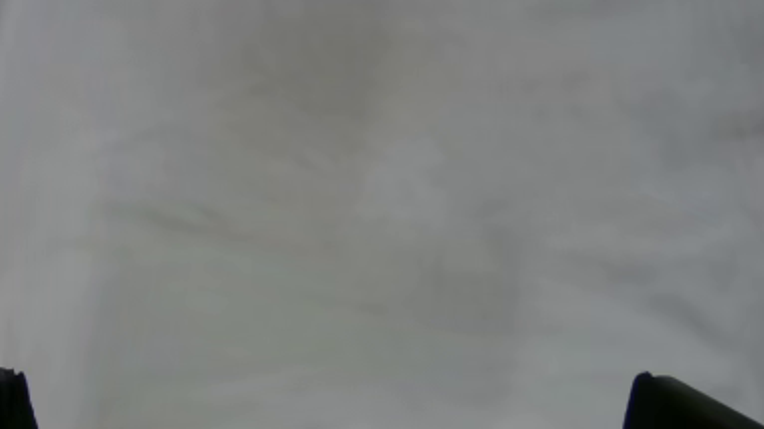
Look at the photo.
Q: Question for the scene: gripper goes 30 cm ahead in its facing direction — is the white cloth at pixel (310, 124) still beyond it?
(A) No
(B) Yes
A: (A) No
